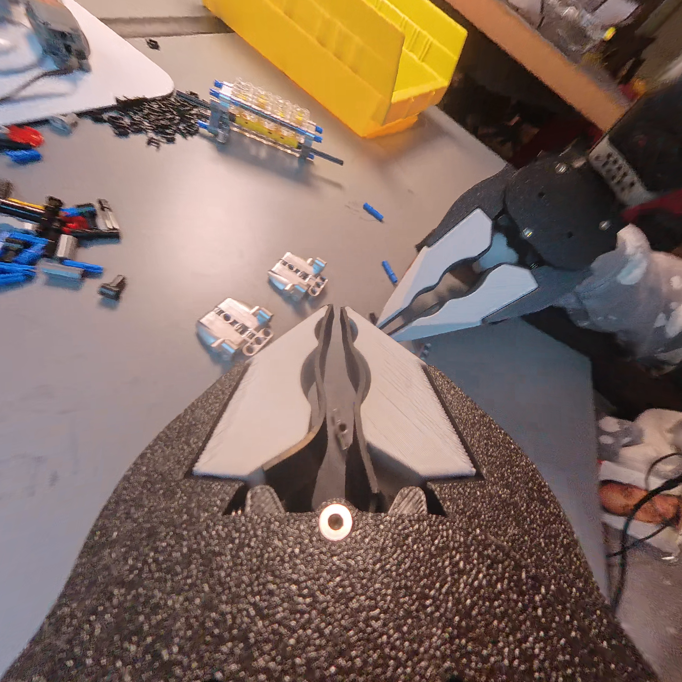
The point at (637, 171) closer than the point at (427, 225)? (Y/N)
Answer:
Y
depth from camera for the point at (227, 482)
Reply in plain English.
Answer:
Judging by eye, the point at (227, 482) is 0.06 meters from the camera.
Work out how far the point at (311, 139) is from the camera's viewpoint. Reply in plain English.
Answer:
The point at (311, 139) lies at roughly 0.26 meters from the camera.
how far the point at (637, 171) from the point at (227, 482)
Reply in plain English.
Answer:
The point at (637, 171) and the point at (227, 482) are 0.22 meters apart.
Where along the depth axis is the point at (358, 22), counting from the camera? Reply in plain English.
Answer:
From where the picture was taken, the point at (358, 22) is about 0.28 meters away.
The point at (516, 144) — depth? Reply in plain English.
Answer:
The distance between the lens and the point at (516, 144) is 1.45 meters.
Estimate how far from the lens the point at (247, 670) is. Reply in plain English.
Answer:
The range from the camera to the point at (247, 670) is 0.04 meters.
